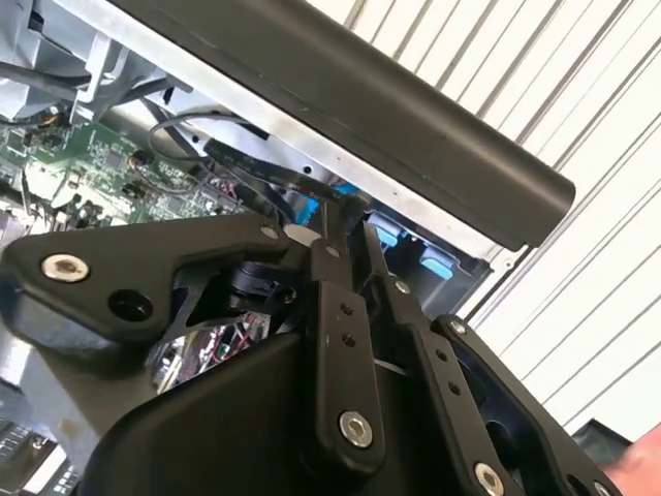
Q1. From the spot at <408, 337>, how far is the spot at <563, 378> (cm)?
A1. About 39.1 cm

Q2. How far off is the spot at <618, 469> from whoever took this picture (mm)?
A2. About 607 mm

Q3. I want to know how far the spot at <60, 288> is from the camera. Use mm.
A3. About 65 mm

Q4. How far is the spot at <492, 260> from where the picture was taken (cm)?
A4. About 18.3 cm

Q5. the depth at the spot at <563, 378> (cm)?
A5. About 40.6 cm

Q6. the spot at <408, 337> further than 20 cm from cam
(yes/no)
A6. No

